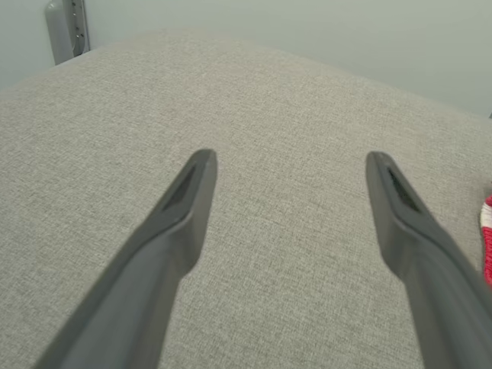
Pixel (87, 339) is 14.0 centimeters above the table.
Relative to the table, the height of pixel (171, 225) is 13.8 centimeters.
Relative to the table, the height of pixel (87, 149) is 0.0 centimeters.
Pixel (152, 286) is 13.8 centimeters above the table.
